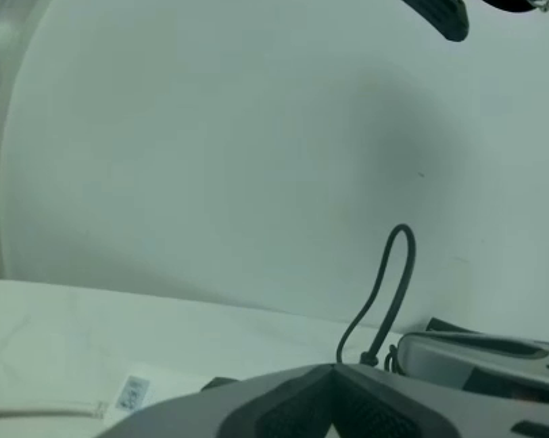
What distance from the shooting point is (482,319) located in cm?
23.3

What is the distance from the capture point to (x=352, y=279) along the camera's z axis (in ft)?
0.821

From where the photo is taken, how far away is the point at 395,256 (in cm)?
23.6

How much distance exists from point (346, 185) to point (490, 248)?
0.919 feet

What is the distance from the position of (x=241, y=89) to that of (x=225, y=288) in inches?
9.22

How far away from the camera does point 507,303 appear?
0.727ft

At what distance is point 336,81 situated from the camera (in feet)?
0.674

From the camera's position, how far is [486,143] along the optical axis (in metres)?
0.199

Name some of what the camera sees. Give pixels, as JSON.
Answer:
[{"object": "small label", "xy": [130, 392]}]

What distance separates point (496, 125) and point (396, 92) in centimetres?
18.4

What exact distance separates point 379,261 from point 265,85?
24.7 centimetres

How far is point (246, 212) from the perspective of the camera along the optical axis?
24.1cm

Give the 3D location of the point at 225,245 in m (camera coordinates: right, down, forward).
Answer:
(-0.060, 0.031, 0.251)

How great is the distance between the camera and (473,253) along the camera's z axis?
8.74 inches

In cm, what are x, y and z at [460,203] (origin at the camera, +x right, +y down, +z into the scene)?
(25.4, -3.6, 21.5)
